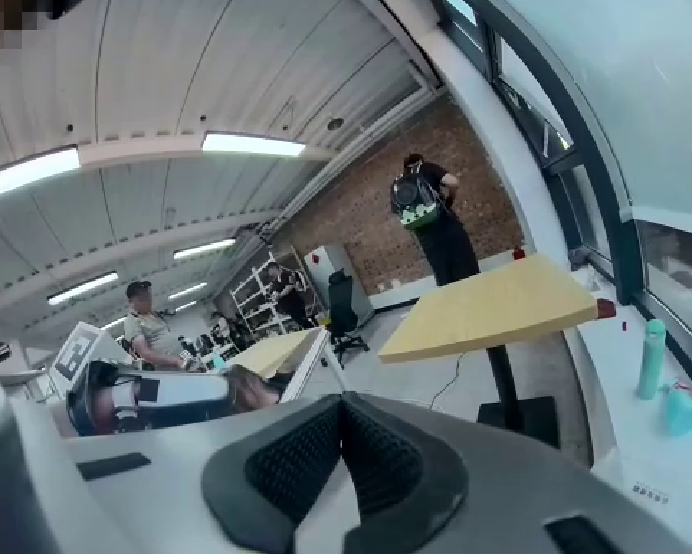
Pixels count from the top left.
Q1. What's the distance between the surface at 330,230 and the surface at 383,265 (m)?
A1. 1.075

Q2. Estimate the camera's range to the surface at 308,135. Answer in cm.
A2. 264.8

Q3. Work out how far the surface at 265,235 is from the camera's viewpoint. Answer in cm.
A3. 429.2

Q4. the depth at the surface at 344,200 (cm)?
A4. 326.1

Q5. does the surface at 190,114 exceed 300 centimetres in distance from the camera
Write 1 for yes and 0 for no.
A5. 0

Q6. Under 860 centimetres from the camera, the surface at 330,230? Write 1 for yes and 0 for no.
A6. 1

